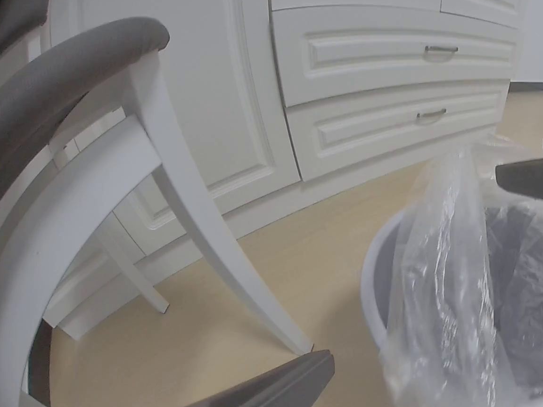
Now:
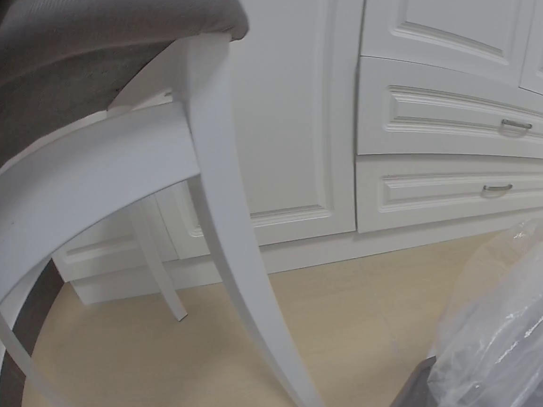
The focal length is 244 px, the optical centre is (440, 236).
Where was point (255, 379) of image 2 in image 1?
[245, 336]
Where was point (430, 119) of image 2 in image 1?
[352, 58]
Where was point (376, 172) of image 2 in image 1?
[307, 119]
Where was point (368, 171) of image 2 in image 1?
[300, 121]
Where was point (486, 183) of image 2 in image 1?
[419, 111]
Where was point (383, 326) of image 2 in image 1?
[345, 260]
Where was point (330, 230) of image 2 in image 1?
[276, 185]
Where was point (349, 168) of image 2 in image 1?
[281, 122]
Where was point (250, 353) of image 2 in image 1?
[235, 316]
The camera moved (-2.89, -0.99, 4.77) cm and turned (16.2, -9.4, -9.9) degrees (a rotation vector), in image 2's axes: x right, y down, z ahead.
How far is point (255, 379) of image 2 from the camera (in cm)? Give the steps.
Match in image 1: (245, 336)
Lens distortion: too large to triangulate
Depth ~ 29.0 cm
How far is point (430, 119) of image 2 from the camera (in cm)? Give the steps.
Match in image 1: (352, 58)
Lens distortion: too large to triangulate
Depth ~ 47.7 cm
